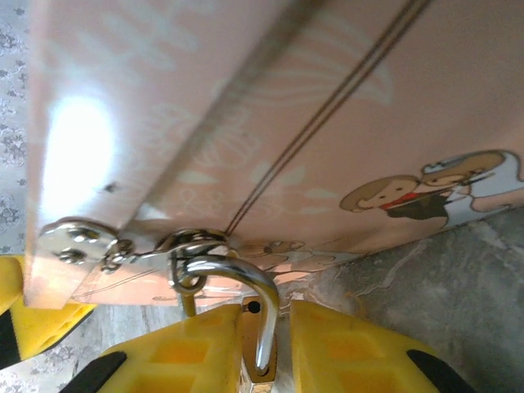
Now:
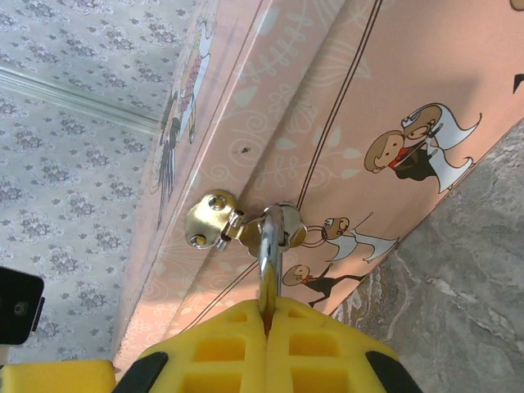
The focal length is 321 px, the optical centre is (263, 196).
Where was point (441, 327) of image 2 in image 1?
[469, 287]
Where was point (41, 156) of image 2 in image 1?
out of view
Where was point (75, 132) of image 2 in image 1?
out of view
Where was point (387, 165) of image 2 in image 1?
moved
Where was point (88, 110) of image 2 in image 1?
out of view
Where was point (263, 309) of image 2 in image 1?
on the gripper
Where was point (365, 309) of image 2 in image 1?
hidden
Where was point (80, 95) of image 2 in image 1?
out of view
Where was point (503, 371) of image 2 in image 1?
out of view
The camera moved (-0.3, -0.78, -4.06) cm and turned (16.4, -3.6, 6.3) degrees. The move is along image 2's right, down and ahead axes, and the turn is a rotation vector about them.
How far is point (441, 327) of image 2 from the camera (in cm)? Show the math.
Same point in image 1: (469, 287)
Lens distortion: small
Corrected for the turn = (469, 287) rotated by (-16.4, 3.6, -6.3) degrees = (544, 375)
Disparity in x = 544 − 441 = 103 px
Pixels from centre = 544 − 263 = 281 px
Depth = (focal length × move right − pixels from centre × move ahead) ÷ disparity = (321 × (-0.3) − 281 × (-4.06)) ÷ 103 = (-96.3 − (-1140.86)) ÷ 103 = 1044.56 ÷ 103 = 10.1 cm
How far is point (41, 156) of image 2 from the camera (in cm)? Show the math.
Same point in image 1: out of view, so can't triangulate
Estimated depth ≈ 63.6 cm
